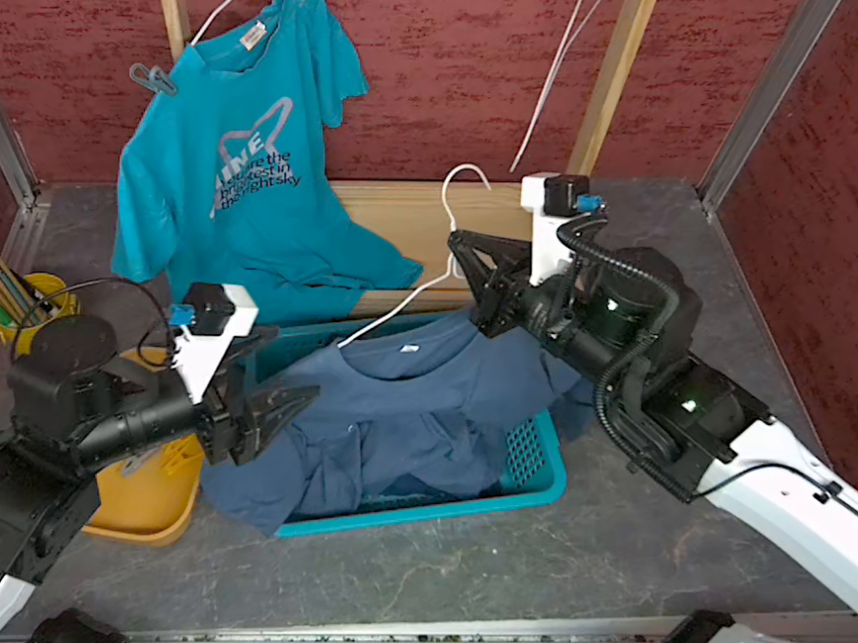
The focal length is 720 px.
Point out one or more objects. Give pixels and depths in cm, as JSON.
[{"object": "grey clothespin on teal shoulder", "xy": [156, 79], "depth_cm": 71.1}]
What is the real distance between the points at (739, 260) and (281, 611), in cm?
92.0
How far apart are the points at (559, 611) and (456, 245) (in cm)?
46.0
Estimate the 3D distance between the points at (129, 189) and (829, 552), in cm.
66.0
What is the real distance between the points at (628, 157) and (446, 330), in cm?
66.6
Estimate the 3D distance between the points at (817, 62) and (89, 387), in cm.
105.6
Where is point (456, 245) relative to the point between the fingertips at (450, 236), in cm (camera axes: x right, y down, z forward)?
0.4, 0.9, -1.0
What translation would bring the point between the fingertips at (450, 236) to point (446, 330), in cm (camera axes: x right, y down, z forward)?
0.2, 9.4, 4.1
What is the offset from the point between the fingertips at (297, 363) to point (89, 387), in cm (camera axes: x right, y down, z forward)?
-13.3, -0.5, -14.7
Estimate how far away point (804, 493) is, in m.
0.473
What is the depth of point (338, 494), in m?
0.830
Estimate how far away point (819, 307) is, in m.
0.997
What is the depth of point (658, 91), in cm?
111.0
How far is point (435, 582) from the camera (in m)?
0.837
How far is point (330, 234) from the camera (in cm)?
114.2
